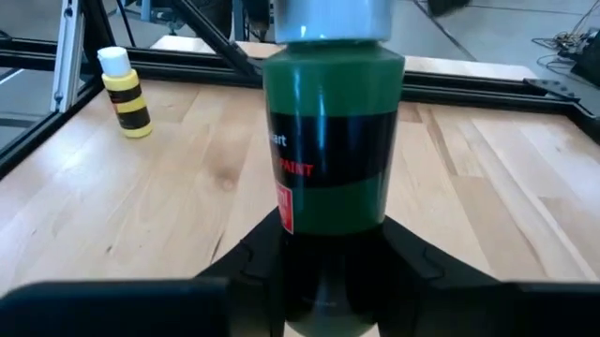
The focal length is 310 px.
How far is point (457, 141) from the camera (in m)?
0.403
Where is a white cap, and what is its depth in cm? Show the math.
Position in the image: (311, 20)
Edges: (275, 21), (391, 21)
Size in pixels = 391 − 275 = 116 px
Real size ≈ 2.5 cm
Depth = focal length × real size / size in pixels = 310 × 2.5 / 116 = 6.7 cm
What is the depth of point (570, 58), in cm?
291.4
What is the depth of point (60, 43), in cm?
39.5
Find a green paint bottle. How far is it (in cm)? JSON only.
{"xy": [334, 75], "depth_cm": 5.9}
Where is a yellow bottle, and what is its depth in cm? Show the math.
Position in the image: (119, 76)
Edges: (108, 47), (142, 136)
Size in pixels = √((142 − 108)² + (136 − 47)²) = 95 px
Real size ≈ 10.2 cm
Depth = focal length × real size / size in pixels = 310 × 10.2 / 95 = 33.3 cm
